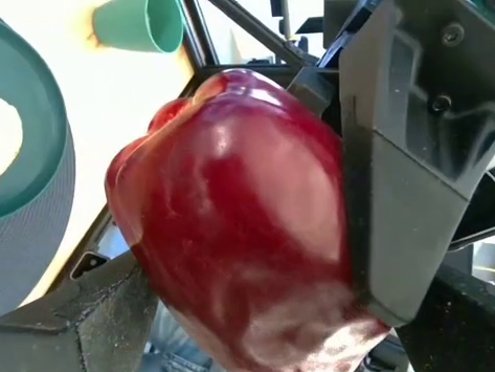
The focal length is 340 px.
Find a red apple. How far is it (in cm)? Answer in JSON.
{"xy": [244, 220], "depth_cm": 7.2}
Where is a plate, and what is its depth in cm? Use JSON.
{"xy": [28, 136], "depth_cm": 37.4}
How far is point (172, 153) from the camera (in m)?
0.07
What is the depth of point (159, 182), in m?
0.08
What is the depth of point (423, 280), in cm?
7.7
